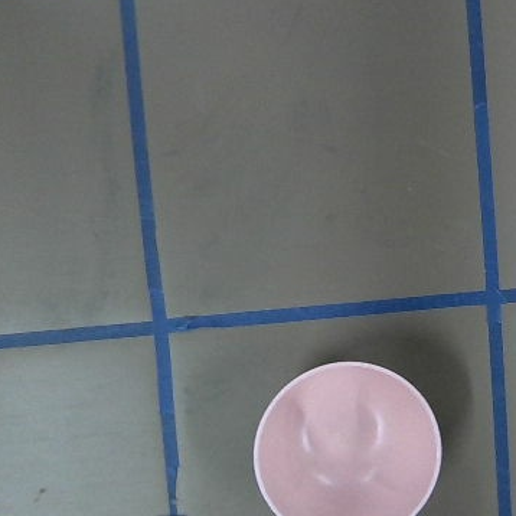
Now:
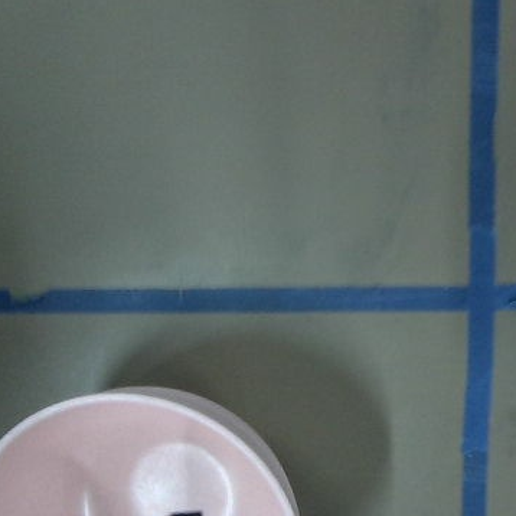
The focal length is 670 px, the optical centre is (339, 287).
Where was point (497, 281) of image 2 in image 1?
[168, 317]
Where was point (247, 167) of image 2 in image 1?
[21, 265]
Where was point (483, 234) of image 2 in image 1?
[157, 292]
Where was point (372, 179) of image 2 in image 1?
[93, 267]
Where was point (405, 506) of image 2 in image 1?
[131, 450]
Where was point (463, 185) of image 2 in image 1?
[143, 266]
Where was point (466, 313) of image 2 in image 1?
[152, 336]
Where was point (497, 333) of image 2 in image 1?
[171, 346]
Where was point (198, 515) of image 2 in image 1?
on the gripper
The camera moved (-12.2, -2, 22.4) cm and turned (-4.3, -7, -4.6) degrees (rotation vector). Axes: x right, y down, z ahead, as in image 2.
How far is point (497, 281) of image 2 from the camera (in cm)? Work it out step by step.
In image 1: (168, 317)
Lens distortion: small
Without the rotation = (168, 317) rotated by (4.3, 7, 4.6) degrees = (253, 256)
Shift in x = 253 - 497 = -244 px
Pixels from centre = 253 - 339 = -86 px
Depth = (focal length * move right - pixels from centre * move ahead) / shift = (670 * (-12.2) - (-86) * 22.4) / (-244) = (-8174 - (-1926.4)) / (-244) = -6247.6 / (-244) = 25.6 cm
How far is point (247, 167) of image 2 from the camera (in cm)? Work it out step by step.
In image 1: (21, 265)
Lens distortion: small
Without the rotation = (21, 265) rotated by (4.3, 7, 4.6) degrees = (119, 195)
Shift in x = 119 - 247 = -128 px
Pixels from centre = 119 - 339 = -220 px
Depth = (focal length * move right - pixels from centre * move ahead) / shift = (670 * (-12.2) - (-220) * 22.4) / (-128) = (-8174 - (-4928)) / (-128) = -3246 / (-128) = 25.4 cm
